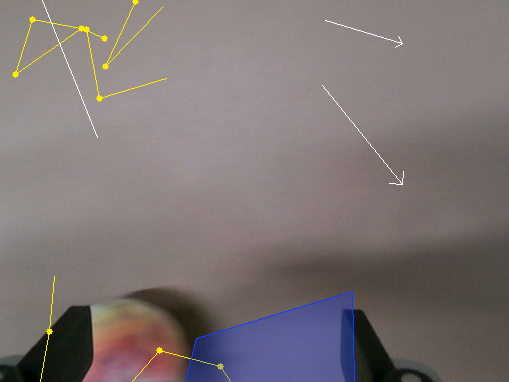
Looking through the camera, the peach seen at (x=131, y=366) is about 22.5 centimetres away.
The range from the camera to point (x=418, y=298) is 23.0 centimetres.
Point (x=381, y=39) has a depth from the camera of 21.3 centimetres.
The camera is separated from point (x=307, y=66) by 22.5 centimetres.
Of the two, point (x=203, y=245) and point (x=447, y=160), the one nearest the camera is point (x=447, y=160).
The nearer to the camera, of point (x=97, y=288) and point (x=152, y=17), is point (x=152, y=17).
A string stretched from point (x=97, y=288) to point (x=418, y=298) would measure 20.1 centimetres.
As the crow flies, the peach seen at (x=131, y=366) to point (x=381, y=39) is 21.3 centimetres.
